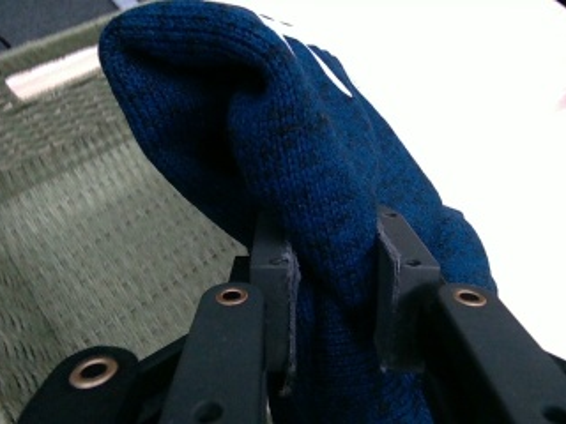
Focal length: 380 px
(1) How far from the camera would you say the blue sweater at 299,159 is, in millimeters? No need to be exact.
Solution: 82
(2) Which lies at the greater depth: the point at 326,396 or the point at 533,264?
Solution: point at 533,264
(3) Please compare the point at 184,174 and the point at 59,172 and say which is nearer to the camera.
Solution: point at 184,174
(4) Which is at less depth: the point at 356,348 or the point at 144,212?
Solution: point at 356,348
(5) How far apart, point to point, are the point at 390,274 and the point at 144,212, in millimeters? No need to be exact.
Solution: 334
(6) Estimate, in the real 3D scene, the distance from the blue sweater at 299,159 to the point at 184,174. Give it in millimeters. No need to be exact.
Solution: 32
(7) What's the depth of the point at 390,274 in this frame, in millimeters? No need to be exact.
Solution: 80
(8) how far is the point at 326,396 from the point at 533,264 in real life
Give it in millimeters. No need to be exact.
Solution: 391
